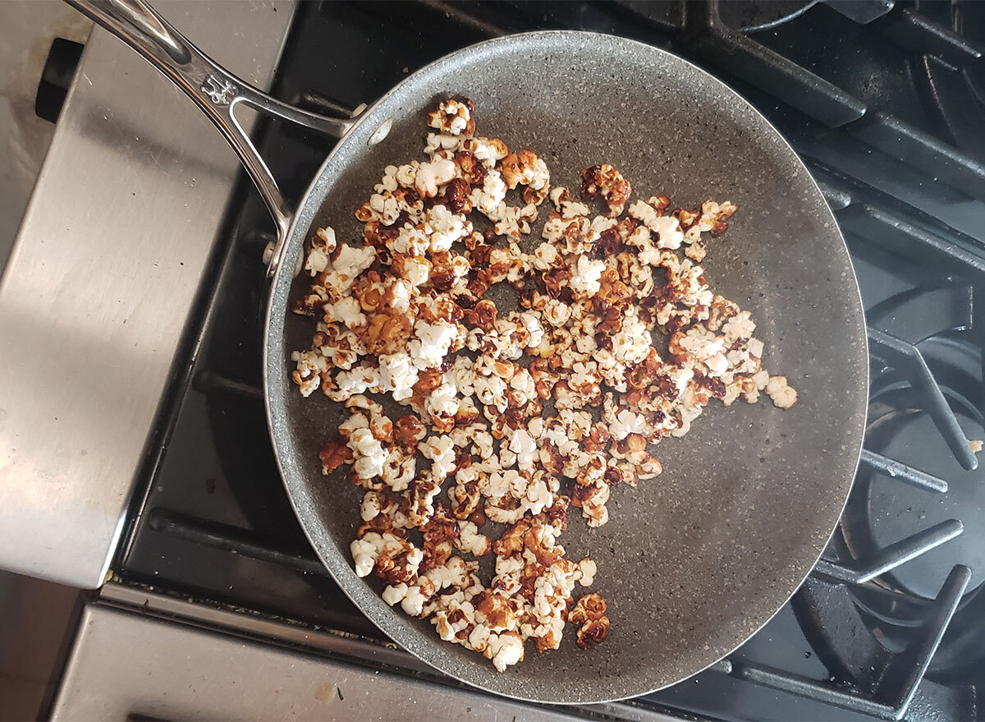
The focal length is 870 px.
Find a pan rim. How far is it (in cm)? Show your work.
Location: (301, 236)
Edges: (439, 59), (680, 681)
Span in the image = √((680 - 439)² + (681 - 59)²) = 667 px
True span ≈ 30.0 cm
Distance = focal length · true span / span in the image = 870 · 30.0 / 667 = 39.1 cm
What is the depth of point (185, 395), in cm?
38.7
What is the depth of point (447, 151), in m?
0.433
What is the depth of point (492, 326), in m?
0.438
